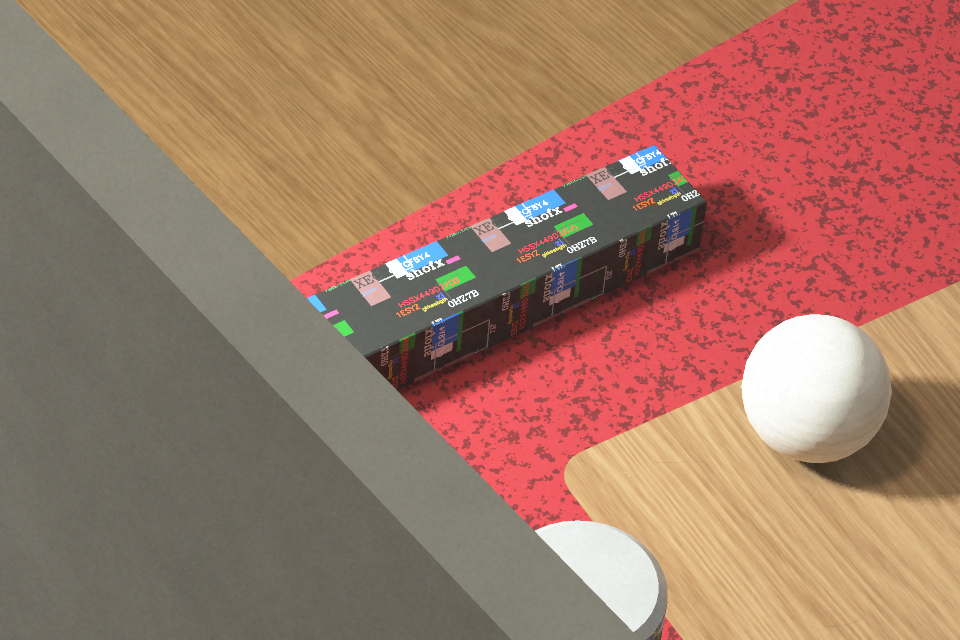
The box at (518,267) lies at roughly 1.39 m from the camera.
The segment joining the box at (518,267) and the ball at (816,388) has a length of 0.16 m.
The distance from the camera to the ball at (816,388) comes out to 1.32 m.
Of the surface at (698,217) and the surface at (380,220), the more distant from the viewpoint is the surface at (380,220).
